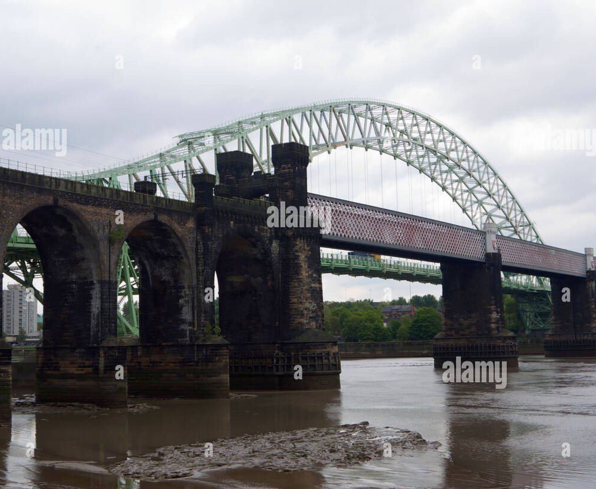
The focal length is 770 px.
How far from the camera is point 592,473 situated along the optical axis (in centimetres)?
1982

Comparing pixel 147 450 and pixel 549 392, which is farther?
pixel 549 392

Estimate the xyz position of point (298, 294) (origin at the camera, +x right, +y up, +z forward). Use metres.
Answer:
(0.00, -3.60, 55.12)

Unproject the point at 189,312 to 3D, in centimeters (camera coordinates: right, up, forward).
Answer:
(-668, -421, 4756)

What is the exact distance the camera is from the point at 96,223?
4230 centimetres

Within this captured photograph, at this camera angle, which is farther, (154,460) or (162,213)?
(162,213)

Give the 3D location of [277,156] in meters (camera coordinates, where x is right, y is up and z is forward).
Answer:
(-1.56, 6.56, 57.64)

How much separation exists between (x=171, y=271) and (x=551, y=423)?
83.7 ft

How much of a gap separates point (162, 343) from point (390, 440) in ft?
79.5

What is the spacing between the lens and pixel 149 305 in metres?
48.4

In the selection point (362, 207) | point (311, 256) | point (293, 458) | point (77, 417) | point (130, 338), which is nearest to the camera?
point (293, 458)

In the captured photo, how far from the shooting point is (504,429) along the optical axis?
29.6 metres

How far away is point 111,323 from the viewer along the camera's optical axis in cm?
4153

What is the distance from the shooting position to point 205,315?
47904 millimetres

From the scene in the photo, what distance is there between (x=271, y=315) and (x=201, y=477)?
118 feet

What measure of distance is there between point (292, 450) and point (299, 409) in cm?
1611

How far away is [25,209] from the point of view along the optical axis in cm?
3821

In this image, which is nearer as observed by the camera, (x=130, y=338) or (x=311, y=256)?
(x=130, y=338)

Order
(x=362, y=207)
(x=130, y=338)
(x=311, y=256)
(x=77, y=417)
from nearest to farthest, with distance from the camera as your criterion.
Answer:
(x=77, y=417), (x=130, y=338), (x=311, y=256), (x=362, y=207)

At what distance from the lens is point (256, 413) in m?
38.1

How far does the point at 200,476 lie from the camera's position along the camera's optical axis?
19.6 m

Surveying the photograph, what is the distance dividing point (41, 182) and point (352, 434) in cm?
2147

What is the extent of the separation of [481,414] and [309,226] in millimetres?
24924
